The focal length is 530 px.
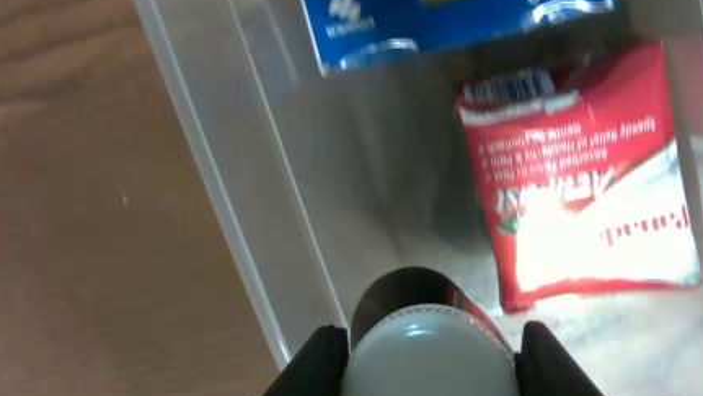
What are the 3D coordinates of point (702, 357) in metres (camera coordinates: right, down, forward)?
(0.150, 0.069, 0.213)

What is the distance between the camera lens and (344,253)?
0.242m

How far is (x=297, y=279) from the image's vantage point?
9.95 inches

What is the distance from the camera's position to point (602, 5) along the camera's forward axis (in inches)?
6.05

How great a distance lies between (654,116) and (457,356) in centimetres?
11.7

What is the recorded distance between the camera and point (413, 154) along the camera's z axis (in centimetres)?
21.9

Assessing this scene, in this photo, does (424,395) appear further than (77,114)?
No

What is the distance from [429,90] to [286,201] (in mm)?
81

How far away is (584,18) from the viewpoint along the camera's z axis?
0.602 feet

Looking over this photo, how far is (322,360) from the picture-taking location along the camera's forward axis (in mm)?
81

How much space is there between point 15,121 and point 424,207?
0.646 feet

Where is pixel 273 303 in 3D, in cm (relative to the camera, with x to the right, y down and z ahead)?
(-3.6, 5.0, 26.0)

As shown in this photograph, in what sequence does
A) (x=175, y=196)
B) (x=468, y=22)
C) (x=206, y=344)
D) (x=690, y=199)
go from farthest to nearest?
(x=206, y=344), (x=175, y=196), (x=690, y=199), (x=468, y=22)

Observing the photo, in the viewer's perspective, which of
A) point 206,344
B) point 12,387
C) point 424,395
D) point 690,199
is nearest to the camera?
point 424,395

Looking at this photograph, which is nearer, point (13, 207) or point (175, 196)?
point (175, 196)

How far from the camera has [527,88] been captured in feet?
0.546

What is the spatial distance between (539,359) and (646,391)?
19.0cm

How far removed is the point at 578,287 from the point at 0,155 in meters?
0.270

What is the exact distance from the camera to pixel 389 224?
0.232 m

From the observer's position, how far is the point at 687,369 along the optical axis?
216mm

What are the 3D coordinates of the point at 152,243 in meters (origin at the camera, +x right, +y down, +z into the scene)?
(-0.094, 0.021, 0.268)

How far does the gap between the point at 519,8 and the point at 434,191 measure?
0.281ft

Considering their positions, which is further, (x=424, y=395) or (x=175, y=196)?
(x=175, y=196)
